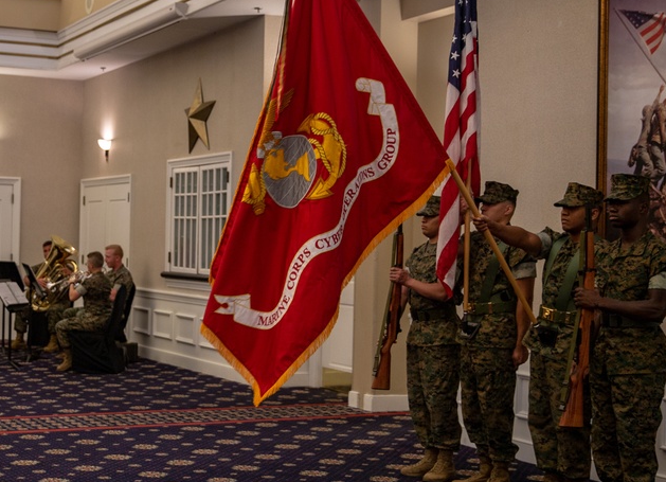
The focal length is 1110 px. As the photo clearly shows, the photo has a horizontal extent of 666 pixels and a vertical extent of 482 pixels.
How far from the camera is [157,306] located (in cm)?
1316

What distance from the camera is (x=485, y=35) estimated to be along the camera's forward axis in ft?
25.3

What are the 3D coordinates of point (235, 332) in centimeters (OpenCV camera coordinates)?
(-40, 37, 451)

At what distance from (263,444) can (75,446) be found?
127 cm

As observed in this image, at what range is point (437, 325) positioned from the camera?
6508 mm

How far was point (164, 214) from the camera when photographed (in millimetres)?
13021

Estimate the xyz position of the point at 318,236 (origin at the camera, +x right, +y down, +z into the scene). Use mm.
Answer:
(-61, -17, 4527)

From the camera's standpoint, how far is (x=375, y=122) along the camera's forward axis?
15.5ft

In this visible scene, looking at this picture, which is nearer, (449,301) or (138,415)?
(449,301)

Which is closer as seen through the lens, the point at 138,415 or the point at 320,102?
the point at 320,102

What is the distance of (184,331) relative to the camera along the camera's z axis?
40.9 ft

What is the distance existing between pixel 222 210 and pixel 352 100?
23.2 feet

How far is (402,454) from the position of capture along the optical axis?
733 cm

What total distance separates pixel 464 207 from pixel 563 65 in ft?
5.55

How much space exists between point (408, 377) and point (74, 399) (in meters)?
3.98

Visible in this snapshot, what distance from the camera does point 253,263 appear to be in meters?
4.54

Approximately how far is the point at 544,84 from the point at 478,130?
5.91ft

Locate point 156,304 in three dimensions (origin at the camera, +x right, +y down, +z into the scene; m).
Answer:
(-2.12, 0.76, 13.20)

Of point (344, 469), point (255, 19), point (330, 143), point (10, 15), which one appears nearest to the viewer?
point (330, 143)

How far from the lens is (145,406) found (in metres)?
9.35

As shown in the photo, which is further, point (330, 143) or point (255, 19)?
point (255, 19)

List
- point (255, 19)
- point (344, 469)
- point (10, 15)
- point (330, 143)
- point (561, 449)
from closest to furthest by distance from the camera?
point (330, 143)
point (561, 449)
point (344, 469)
point (255, 19)
point (10, 15)

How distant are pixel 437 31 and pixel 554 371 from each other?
15.2 feet
